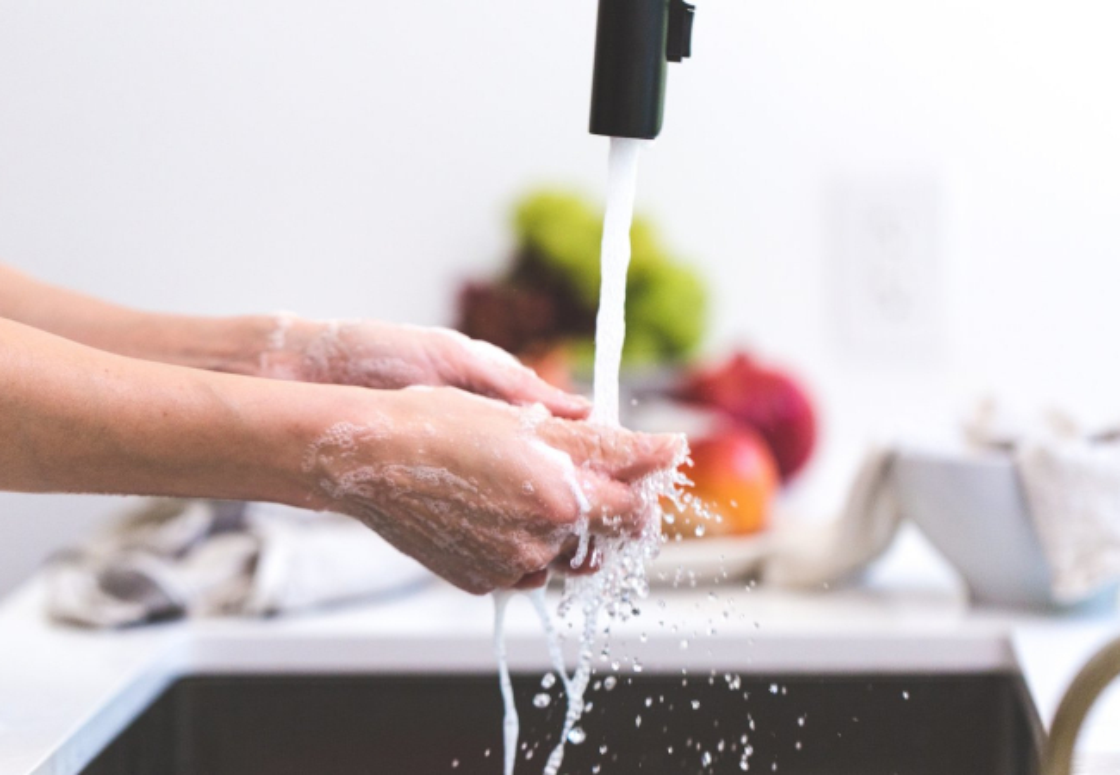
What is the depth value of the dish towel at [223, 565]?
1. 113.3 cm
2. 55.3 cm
1. 113.3 cm
